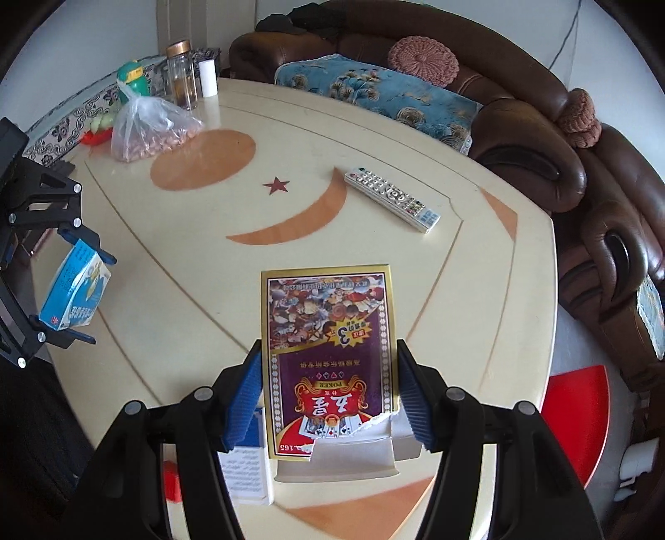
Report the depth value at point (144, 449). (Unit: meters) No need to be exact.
0.05 m.

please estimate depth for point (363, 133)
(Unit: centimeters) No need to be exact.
45 cm.

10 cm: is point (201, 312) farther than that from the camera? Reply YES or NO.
YES.

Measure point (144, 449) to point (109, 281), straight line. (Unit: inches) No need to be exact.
12 in.

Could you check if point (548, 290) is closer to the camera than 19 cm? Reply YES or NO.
NO.

